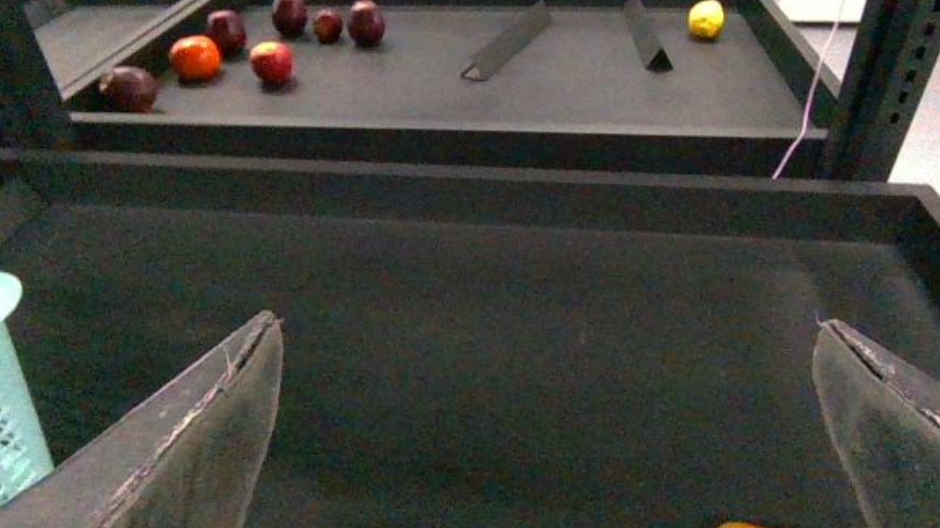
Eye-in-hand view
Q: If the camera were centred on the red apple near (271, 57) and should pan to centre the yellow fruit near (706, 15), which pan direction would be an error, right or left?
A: left
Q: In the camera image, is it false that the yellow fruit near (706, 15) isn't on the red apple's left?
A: no
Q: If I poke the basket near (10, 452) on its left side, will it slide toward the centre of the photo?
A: yes
